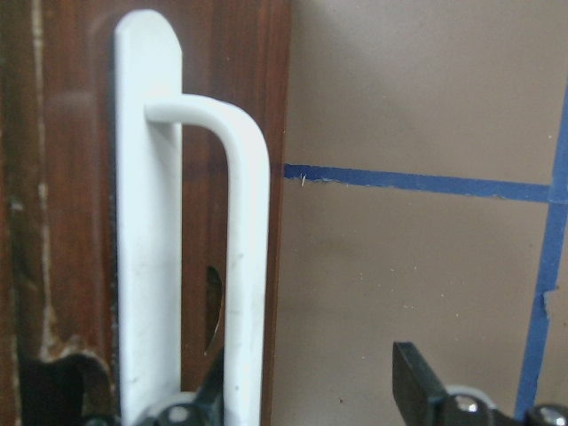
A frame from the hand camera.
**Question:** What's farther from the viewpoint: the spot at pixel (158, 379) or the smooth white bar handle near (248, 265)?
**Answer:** The spot at pixel (158, 379).

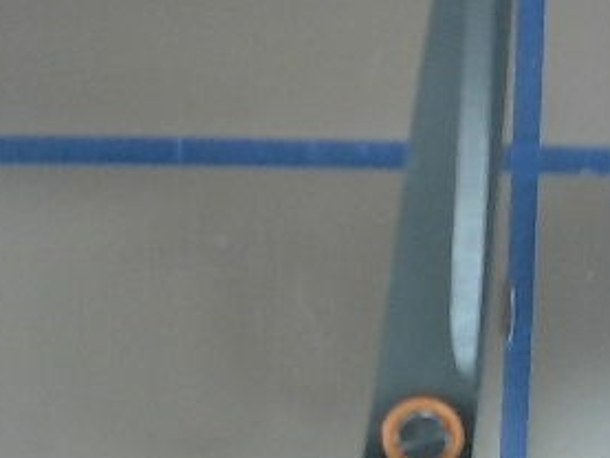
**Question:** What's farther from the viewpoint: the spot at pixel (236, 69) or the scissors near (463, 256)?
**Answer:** The spot at pixel (236, 69).

